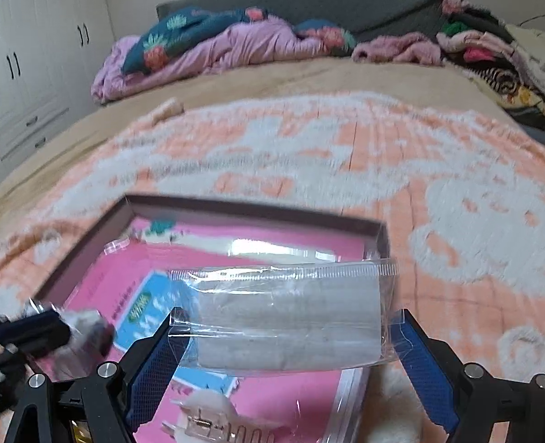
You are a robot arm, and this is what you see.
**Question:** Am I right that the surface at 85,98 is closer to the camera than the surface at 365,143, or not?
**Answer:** No.

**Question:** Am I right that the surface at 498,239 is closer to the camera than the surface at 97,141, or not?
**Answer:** Yes.

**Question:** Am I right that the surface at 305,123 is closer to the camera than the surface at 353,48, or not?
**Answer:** Yes.

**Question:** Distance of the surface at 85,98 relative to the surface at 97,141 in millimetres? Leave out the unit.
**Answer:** 1943

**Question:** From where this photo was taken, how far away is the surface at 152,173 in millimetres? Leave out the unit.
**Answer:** 421

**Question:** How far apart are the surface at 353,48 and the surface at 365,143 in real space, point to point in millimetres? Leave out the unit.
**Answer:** 1076

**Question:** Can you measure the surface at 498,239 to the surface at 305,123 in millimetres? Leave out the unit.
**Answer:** 386

